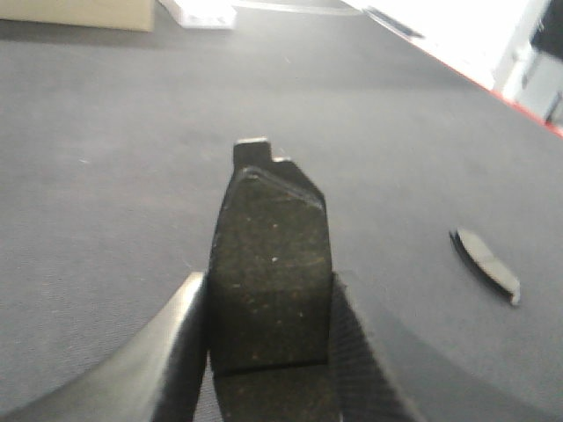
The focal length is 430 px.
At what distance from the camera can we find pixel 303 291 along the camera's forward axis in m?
0.113

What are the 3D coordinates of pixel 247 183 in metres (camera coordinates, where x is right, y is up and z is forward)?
(-0.006, 0.002, 0.116)

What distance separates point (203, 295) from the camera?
0.364ft

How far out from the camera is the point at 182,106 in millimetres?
740

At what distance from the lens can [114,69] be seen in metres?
0.824

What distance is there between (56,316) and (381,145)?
1.805ft

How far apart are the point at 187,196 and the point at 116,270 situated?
141mm

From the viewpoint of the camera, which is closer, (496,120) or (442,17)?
(496,120)

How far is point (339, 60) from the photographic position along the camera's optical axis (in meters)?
1.084

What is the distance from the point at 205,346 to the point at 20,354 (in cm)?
31.2

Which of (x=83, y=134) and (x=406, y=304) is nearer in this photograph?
(x=406, y=304)

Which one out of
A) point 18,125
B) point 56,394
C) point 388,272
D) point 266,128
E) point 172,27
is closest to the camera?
point 56,394

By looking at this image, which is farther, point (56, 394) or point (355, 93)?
point (355, 93)

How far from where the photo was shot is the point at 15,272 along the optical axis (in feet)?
1.351

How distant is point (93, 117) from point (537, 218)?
0.668 meters

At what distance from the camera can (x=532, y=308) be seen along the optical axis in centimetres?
48.1

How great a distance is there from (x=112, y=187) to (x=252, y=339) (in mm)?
465

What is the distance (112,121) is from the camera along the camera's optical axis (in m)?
0.662

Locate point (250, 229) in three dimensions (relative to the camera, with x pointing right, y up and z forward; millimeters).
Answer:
(-5, -10, 115)

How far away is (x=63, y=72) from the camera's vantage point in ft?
2.544

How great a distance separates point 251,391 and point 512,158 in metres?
0.799

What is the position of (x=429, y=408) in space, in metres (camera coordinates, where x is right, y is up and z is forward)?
(0.023, -0.031, 0.062)

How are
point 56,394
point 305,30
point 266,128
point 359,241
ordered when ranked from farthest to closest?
point 305,30 → point 266,128 → point 359,241 → point 56,394
